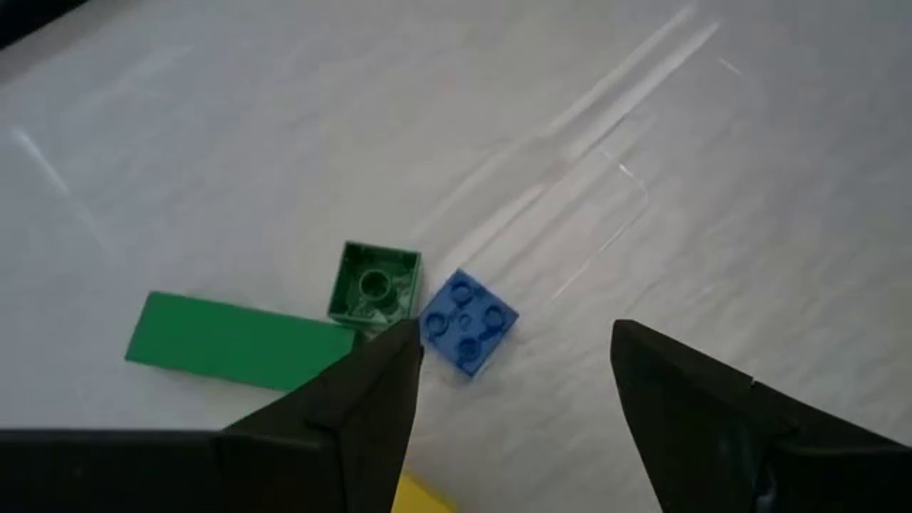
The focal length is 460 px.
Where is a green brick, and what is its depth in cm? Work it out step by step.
Location: (204, 337)
Edge pixels: (235, 380), (248, 308)
Size in pixels = sqrt((248 - 235)^2 + (380 - 308)^2) = 73 px
True size: about 2.9 cm
Depth = focal length * true size / size in pixels = 460 * 2.9 / 73 = 18.3 cm
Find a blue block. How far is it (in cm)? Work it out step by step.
Location: (466, 318)
Edge pixels: (433, 297), (496, 347)
Size in pixels = sqrt((496 - 433)^2 + (347 - 297)^2) = 80 px
True size: about 3.2 cm
Depth = focal length * true size / size in pixels = 460 * 3.2 / 80 = 18.4 cm
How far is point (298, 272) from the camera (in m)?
0.214
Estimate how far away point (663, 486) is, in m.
0.081
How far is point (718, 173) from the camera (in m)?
0.230
